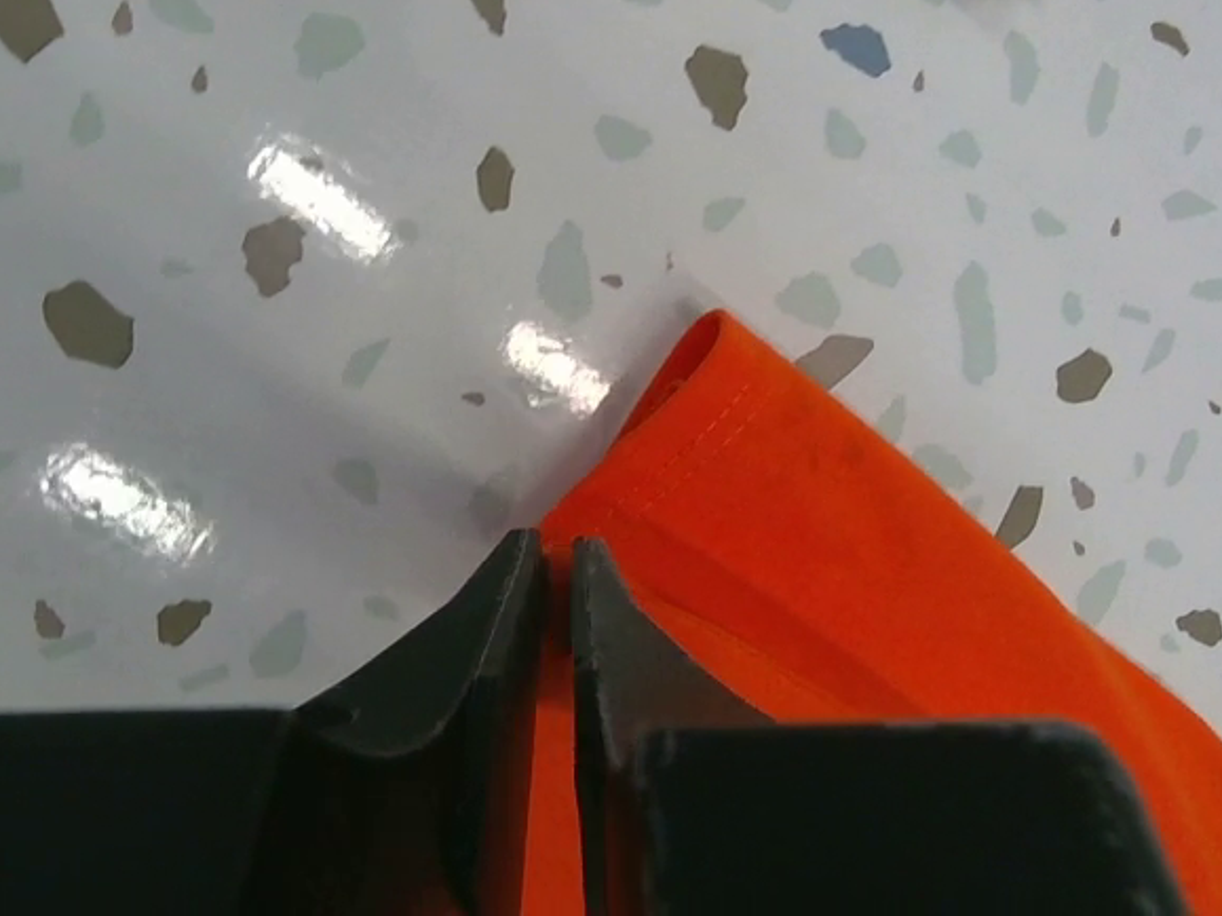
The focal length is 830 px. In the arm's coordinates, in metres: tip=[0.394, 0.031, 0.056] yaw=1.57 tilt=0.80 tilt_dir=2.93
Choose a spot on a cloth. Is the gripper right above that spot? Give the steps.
Cloth: pixel (862, 579)
Spot straight below the gripper: (520, 508)
Gap right in the picture ≈ 0.085 m
Gap up in the picture ≈ -0.019 m
Picture right, in the arm's axes = (cos(yaw), sin(yaw)) = (cos(1.57), sin(1.57)) = (0.001, 1.000)
Picture up, in the arm's axes = (-sin(yaw), cos(yaw)) = (-1.000, 0.001)
Move = gap right × picture right + gap up × picture up = 0.085 × (0.001, 1.000) + (-0.019) × (-1.000, 0.001) = (0.019, 0.085) m
Target = tip + move = (0.394, 0.031) + (0.019, 0.085) = (0.413, 0.116) m
Length of the move = √(0.019² + 0.085²) = 0.087 m
Lined up (within 0.02 m)? 0.087 ≥ 0.02, so no
